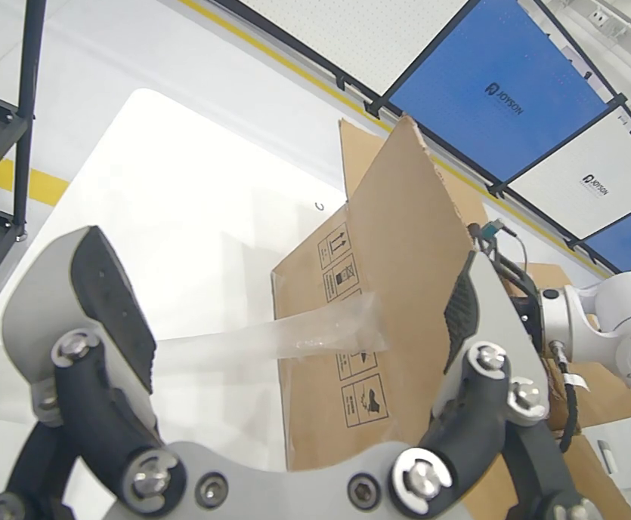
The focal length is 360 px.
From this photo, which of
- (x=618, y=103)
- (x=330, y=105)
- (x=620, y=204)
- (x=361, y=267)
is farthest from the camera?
(x=620, y=204)

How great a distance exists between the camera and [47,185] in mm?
953

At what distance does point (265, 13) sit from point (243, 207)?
208.7 cm

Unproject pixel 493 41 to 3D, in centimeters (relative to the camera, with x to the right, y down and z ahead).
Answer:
(112.6, -138.2, 223.3)

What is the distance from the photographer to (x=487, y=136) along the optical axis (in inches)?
111.15

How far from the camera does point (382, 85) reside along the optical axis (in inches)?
96.61

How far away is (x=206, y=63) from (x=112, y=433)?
77.74 inches

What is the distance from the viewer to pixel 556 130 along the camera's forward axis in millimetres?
2776

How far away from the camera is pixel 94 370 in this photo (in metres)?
0.08

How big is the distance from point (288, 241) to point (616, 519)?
46.3cm

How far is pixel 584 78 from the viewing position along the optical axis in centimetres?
243.6

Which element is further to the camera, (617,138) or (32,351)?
(617,138)

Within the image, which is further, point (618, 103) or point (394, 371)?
point (618, 103)

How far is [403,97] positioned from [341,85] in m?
0.45

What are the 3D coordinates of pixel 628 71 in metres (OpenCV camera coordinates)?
(3.161, -1.897, 3.535)

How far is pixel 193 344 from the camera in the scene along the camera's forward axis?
37.2 centimetres

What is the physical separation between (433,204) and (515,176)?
336.7 cm

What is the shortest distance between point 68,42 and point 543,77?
280.3 centimetres

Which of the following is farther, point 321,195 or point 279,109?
point 279,109

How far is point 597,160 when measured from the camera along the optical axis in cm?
297.8

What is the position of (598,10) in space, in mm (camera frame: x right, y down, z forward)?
(2841, -2483, 3432)

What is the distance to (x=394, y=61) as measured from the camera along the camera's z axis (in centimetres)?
232.2

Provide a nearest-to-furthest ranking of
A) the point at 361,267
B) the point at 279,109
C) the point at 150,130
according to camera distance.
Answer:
1. the point at 361,267
2. the point at 150,130
3. the point at 279,109
